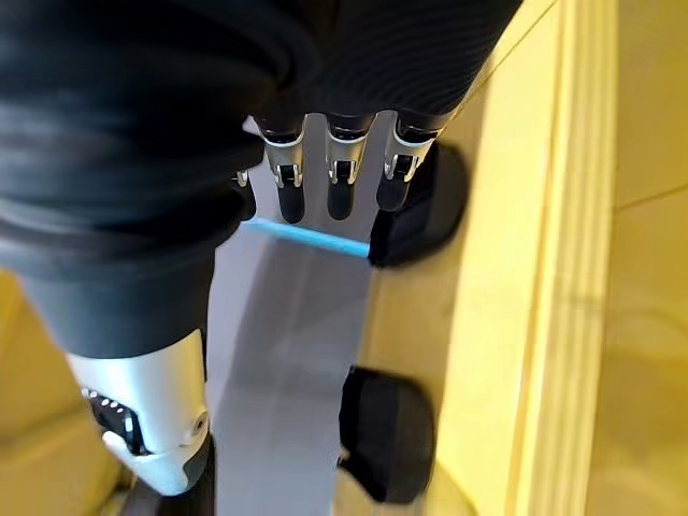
Operator: Not the pixel distance, the real one: how far is the spot at pixel (x=407, y=99) from the spot at pixel (x=360, y=124), in centimetres? Roughly is fine. Format: JSON
Robot: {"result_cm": 6}
Operator: the spot at pixel (x=405, y=316) vs the spot at pixel (x=407, y=99), which is further away
Format: JSON
Robot: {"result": "spot at pixel (x=405, y=316)"}
Operator: Please compare the spot at pixel (x=492, y=404) and the spot at pixel (x=360, y=124) and say which is nearer to the camera. Format: JSON
Robot: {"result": "spot at pixel (x=360, y=124)"}
Operator: How far into the scene is the spot at pixel (x=651, y=155), counting from the camera, in centimetres? Roughly is fine. Format: JSON
Robot: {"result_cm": 26}
Operator: Between the spot at pixel (x=65, y=335) and the spot at pixel (x=651, y=155), how far is it, in centimetres? Roughly is fine. Format: JSON
Robot: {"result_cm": 37}
Operator: Next: the spot at pixel (x=65, y=335) or the spot at pixel (x=510, y=46), which is closer to the camera? Format: JSON
Robot: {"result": "spot at pixel (x=65, y=335)"}
Operator: Measure the straight-line distance from the spot at pixel (x=405, y=316) to the spot at pixel (x=510, y=46). Report lengths in centimetres. Roughly is fine. Format: JSON
Robot: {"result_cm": 36}
